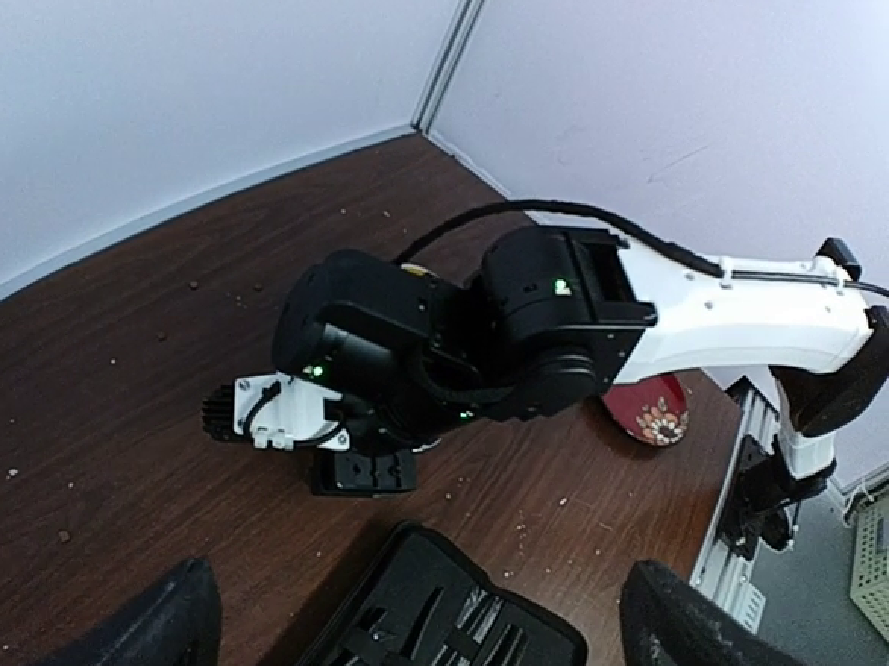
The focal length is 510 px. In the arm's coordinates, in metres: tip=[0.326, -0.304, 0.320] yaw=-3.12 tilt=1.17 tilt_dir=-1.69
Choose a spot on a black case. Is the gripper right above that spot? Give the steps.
Black case: at (425, 618)
Spot straight below the gripper: (292, 664)
Offset right in the picture ≈ 0.098 m
Offset up in the picture ≈ 0.044 m
Picture right, in the arm's axes = (cos(yaw), sin(yaw)) = (cos(-3.12), sin(-3.12)) = (-1.000, -0.022)
Picture up, in the arm's axes = (-sin(yaw), cos(yaw)) = (0.022, -1.000)
Move = offset right × picture right + offset up × picture up = 0.098 × (-1.000, -0.022) + 0.044 × (0.022, -1.000) = (-0.097, -0.046) m
New position = tip + move = (0.326, -0.304) + (-0.097, -0.046) = (0.229, -0.350) m
Length of the move = √((-0.097)² + (-0.046)²) = 0.107 m
Lined up (within 0.02 m)? 0.107 ≥ 0.02, so no
